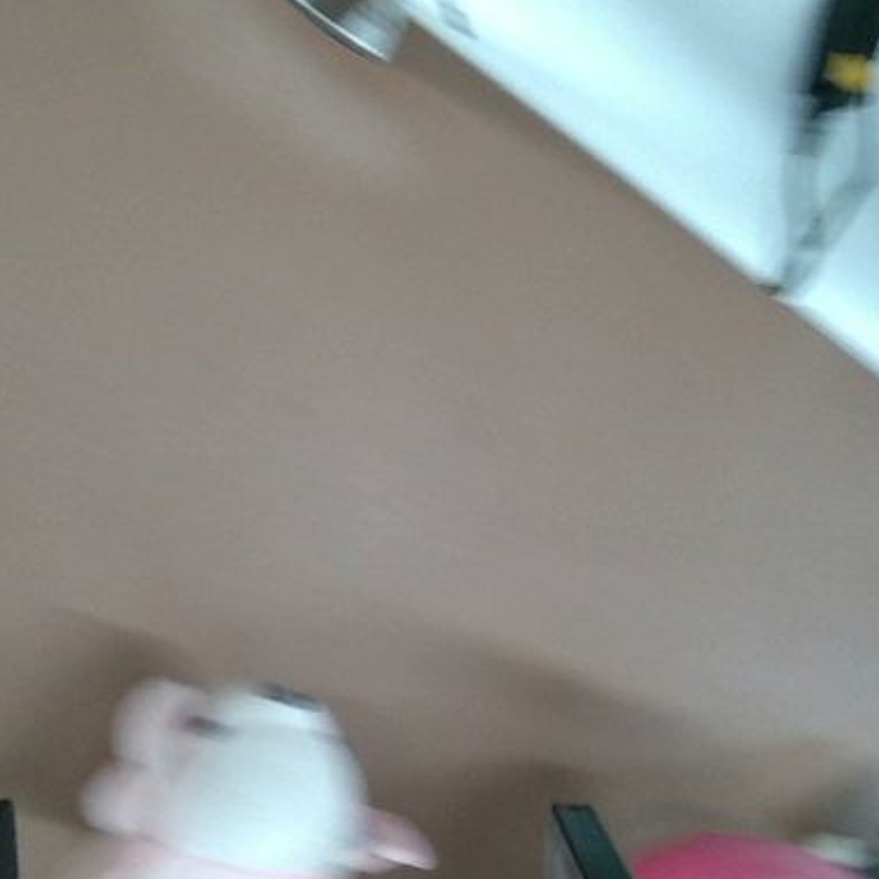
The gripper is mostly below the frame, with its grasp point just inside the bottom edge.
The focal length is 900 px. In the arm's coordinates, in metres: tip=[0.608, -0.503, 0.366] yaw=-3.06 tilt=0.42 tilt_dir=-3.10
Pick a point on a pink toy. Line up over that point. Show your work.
Pink toy: pixel (230, 806)
Where the gripper would land: (53, 571)
Error right in the picture ≈ 0.054 m
Error up in the picture ≈ -0.087 m
Picture right, in the arm's axes = (cos(yaw), sin(yaw)) = (cos(-3.06), sin(-3.06)) = (-0.997, -0.082)
Picture up, in the arm's axes = (-sin(yaw), cos(yaw)) = (0.082, -0.997)
Move = error right * picture right + error up * picture up = 0.054 * (-0.997, -0.082) + (-0.087) * (0.082, -0.997) = (-0.061, 0.082) m
Target = tip + move = (0.608, -0.503) + (-0.061, 0.082) = (0.547, -0.421) m
Distance to move = sqrt((-0.061)^2 + 0.082^2) = 0.102 m
Lined up to begin with (within 0.02 m)? 0.102 >= 0.02, so no
